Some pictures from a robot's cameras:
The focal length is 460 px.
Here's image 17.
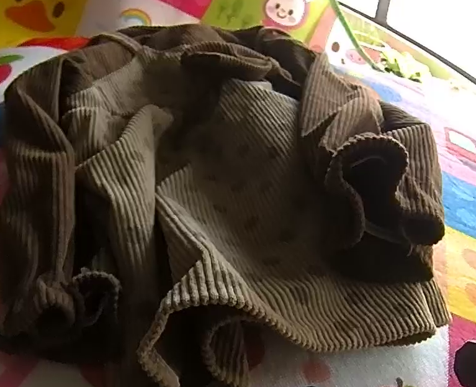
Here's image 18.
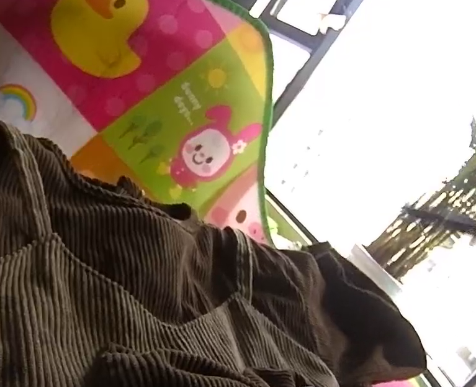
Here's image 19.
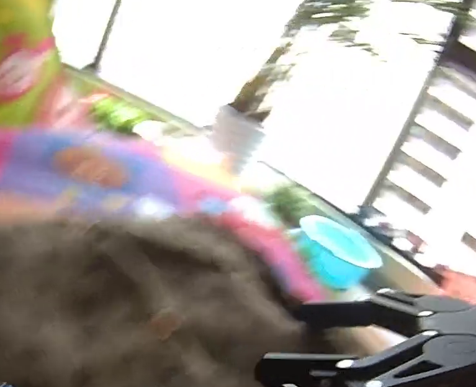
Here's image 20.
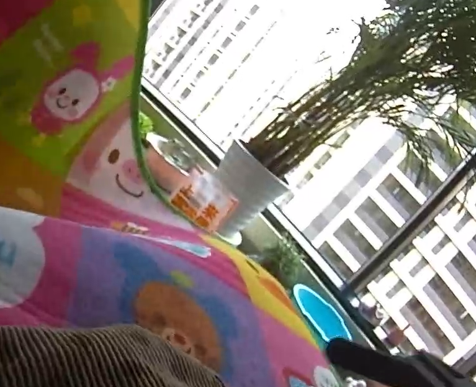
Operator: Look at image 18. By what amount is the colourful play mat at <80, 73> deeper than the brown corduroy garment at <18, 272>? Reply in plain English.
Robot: Something like 31.2 cm.
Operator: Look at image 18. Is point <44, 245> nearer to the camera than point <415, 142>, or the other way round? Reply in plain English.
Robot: Pretty sure it's point <44, 245>.
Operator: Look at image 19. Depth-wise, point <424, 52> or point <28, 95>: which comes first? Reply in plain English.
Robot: The nearer one is point <28, 95>.
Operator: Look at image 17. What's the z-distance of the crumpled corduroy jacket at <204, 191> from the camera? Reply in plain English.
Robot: Close to 27.4 cm.
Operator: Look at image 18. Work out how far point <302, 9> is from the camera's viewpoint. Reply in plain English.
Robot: Approximately 300.9 cm.
